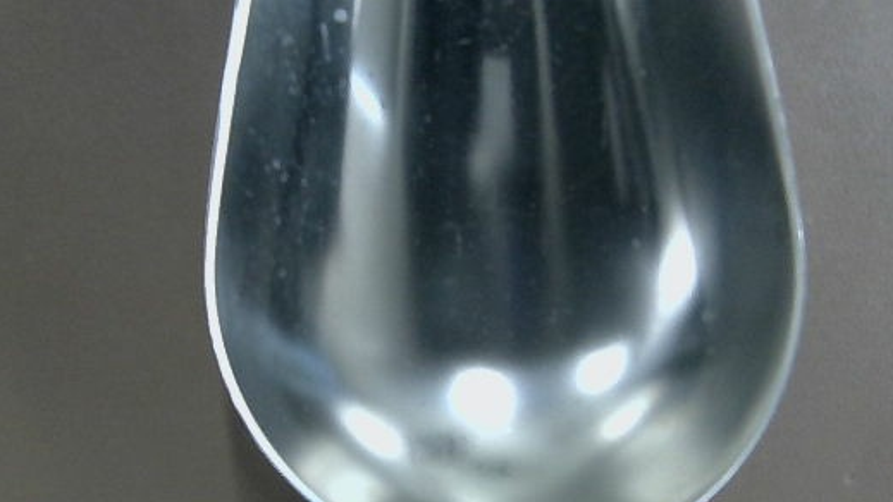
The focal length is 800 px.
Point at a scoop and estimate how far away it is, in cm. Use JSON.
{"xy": [505, 257], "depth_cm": 15.3}
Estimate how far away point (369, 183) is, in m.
0.150
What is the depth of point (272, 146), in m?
0.146
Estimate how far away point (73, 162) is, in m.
0.169
